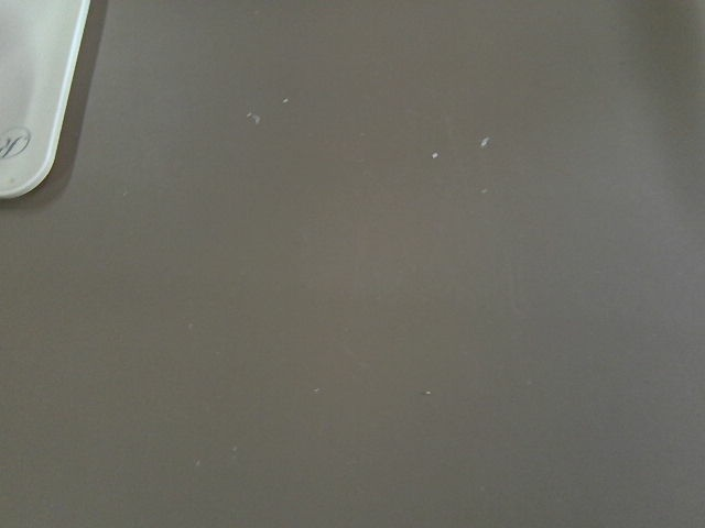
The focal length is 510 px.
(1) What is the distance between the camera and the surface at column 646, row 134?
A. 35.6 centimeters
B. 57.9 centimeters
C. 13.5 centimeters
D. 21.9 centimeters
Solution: A
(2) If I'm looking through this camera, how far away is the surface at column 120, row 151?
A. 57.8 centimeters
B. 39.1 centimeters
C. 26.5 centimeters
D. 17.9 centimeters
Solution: B
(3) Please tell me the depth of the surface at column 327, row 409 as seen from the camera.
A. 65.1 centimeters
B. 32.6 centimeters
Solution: B
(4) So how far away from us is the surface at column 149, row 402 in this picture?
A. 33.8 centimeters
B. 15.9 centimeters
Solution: A
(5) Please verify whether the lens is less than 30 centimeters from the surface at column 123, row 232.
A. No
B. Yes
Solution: A
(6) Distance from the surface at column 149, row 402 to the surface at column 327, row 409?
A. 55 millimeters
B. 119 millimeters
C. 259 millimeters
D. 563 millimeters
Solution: B
